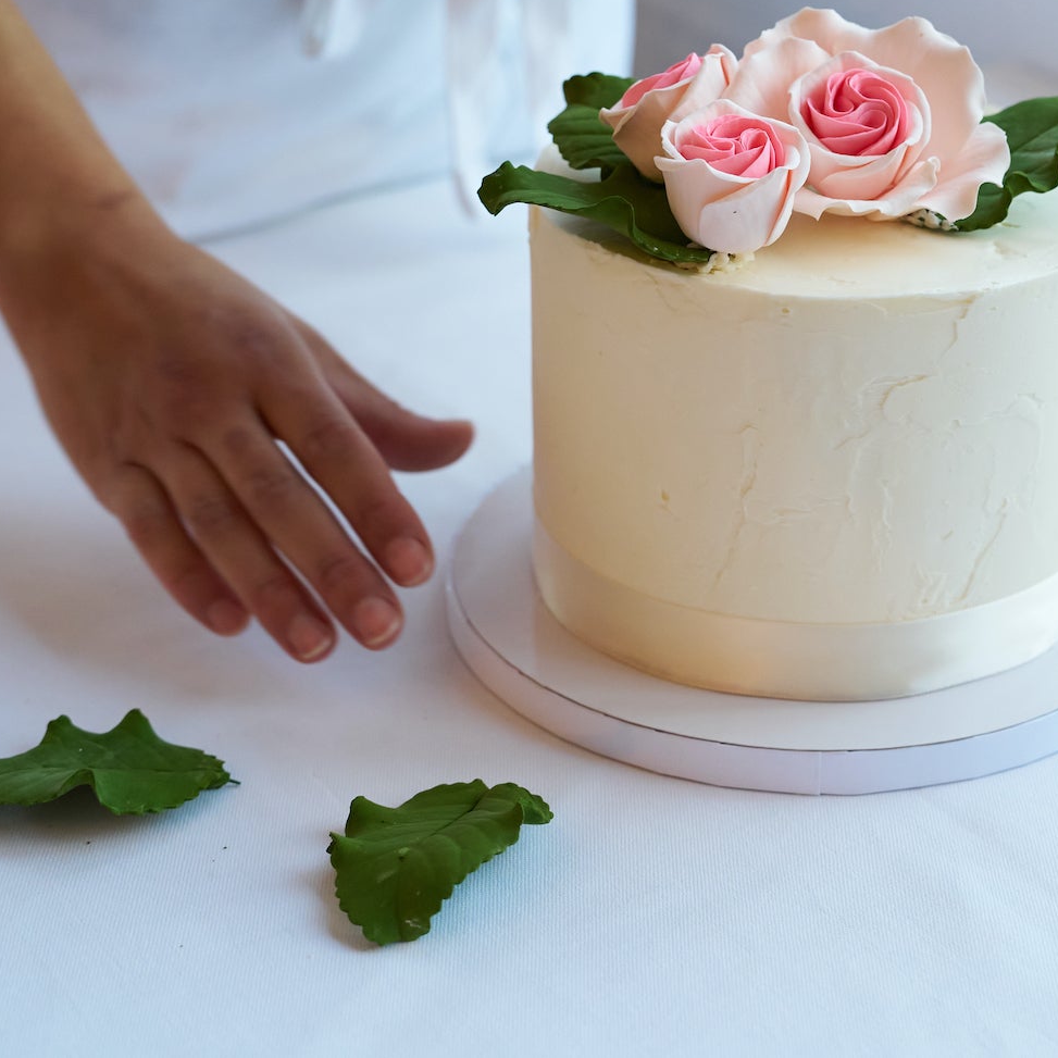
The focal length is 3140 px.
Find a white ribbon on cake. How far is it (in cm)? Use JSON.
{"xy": [808, 643], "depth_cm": 98.4}
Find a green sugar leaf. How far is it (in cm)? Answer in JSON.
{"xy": [86, 764], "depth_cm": 96.7}
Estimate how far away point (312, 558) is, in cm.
100.2
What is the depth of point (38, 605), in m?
1.070
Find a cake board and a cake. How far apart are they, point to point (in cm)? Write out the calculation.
Cake board: pixel (804, 726), depth ≈ 98.5 cm
Cake: pixel (823, 378), depth ≈ 93.8 cm
Difference in the image plane ≈ 11.1 cm
Depth difference = 98.5 - 93.8 = 4.7 cm
Straight-line distance = √(difference in the image plane² + depth difference²) = √(11.1² + 4.7²) = 12.1 cm
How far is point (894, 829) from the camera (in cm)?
96.9
